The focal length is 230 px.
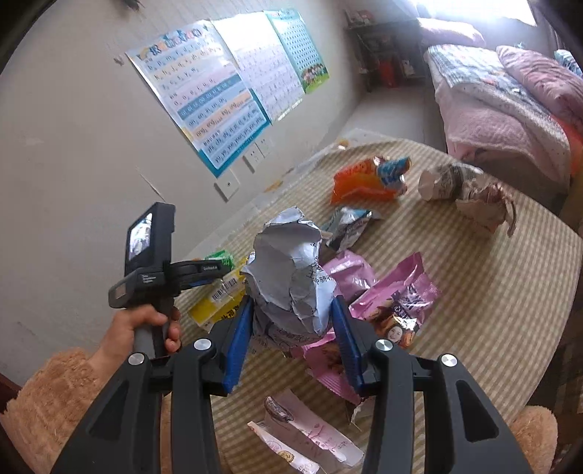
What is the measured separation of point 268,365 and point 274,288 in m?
0.169

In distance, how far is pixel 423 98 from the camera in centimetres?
142.7

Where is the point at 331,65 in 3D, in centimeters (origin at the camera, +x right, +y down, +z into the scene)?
(28.4, -125.6, 129.4)

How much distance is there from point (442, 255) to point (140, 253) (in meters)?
0.350

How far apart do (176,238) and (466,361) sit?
0.771 meters

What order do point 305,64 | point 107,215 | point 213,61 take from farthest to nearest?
point 305,64 > point 213,61 > point 107,215

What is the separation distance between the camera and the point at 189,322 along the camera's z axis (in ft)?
1.035

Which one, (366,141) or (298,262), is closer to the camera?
(298,262)

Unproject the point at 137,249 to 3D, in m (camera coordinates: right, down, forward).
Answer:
(-0.183, 0.013, 0.225)

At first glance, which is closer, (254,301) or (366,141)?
(254,301)

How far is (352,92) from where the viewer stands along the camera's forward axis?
161.2cm

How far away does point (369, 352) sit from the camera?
0.226 feet

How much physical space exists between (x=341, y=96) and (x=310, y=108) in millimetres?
488

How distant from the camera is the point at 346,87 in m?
1.508

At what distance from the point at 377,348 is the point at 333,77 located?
1766 mm

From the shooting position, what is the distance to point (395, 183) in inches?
11.14

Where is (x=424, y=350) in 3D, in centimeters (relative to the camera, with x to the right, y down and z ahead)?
(12.8, 10.8, 17.1)

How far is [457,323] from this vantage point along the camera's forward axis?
0.558 feet

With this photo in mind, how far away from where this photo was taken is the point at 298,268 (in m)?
0.113

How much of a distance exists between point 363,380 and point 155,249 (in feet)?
0.745

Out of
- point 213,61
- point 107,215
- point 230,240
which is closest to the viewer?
point 230,240

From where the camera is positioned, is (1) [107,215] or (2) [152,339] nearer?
(2) [152,339]

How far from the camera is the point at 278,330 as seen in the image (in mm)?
108
